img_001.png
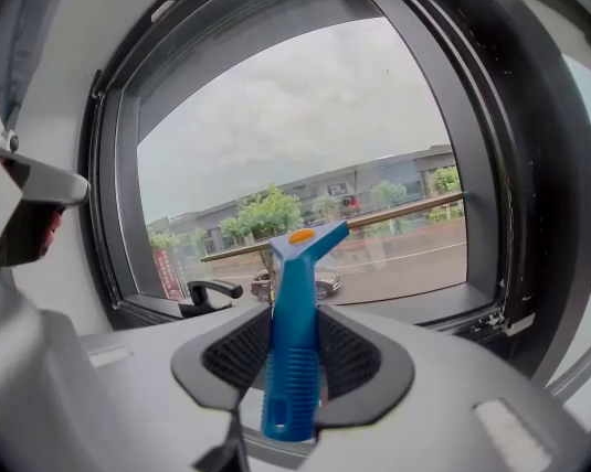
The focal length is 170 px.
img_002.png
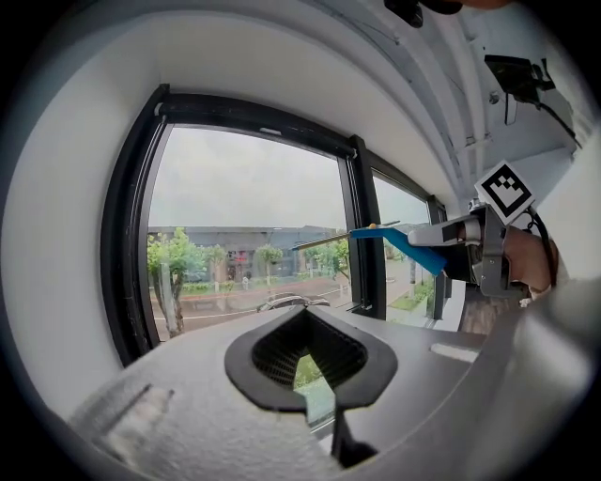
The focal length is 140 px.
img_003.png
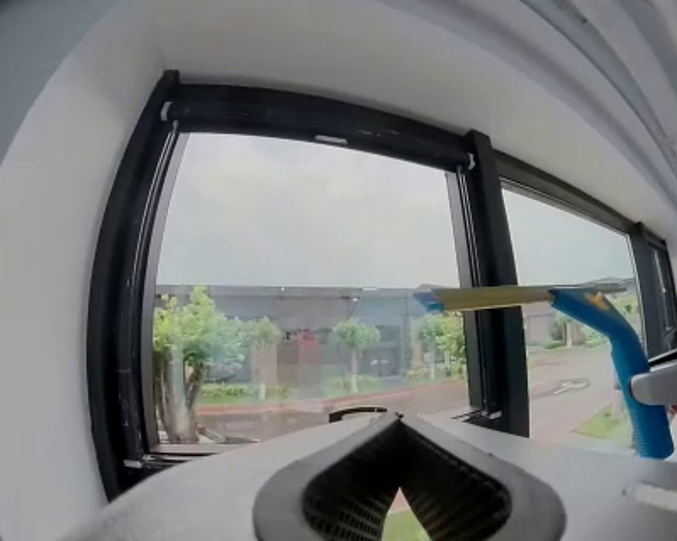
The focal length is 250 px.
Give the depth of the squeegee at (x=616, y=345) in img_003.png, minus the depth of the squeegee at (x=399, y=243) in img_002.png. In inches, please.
-3.9
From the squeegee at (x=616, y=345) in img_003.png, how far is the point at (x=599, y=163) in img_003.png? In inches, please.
45.7
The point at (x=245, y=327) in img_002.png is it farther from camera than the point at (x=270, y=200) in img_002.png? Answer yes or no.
No
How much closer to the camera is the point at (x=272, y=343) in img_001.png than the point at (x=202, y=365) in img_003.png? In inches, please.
17.0
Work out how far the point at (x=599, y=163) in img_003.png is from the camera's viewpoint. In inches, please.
27.4
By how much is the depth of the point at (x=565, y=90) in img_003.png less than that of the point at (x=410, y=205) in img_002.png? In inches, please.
28.1
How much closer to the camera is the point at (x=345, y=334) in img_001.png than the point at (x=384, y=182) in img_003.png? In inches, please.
25.7
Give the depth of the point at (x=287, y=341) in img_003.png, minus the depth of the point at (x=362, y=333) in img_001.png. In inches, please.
20.2
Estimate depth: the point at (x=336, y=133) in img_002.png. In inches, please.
24.6
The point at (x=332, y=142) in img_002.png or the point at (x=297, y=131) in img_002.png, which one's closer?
point at (x=297, y=131) in img_002.png
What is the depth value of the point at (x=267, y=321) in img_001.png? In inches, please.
3.9
